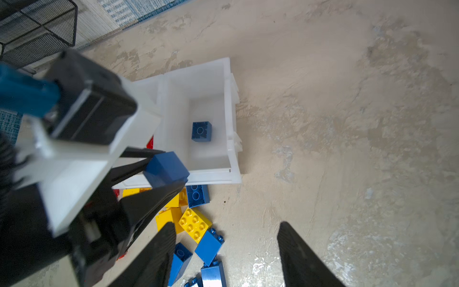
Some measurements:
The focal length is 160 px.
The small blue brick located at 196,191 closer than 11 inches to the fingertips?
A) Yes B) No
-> A
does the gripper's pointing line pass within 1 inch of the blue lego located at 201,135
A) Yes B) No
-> B
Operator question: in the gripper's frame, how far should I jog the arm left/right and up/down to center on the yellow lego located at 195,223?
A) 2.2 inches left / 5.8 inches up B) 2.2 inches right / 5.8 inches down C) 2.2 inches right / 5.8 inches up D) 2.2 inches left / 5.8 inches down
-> D
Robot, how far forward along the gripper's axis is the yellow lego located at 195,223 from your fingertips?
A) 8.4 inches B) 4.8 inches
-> B
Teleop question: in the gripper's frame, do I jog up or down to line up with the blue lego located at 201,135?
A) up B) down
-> B
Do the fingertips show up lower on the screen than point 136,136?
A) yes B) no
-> A
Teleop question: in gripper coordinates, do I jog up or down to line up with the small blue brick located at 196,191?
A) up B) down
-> B
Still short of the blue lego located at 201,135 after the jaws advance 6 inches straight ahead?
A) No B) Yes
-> B
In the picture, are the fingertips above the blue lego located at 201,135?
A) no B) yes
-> A
